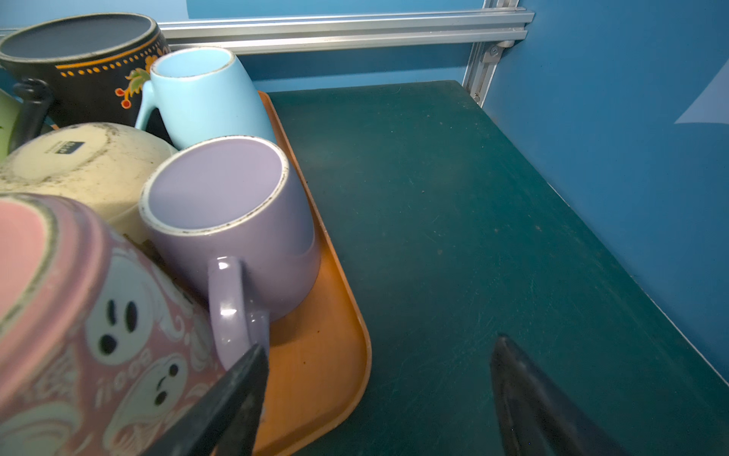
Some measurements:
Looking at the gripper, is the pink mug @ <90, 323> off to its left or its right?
left
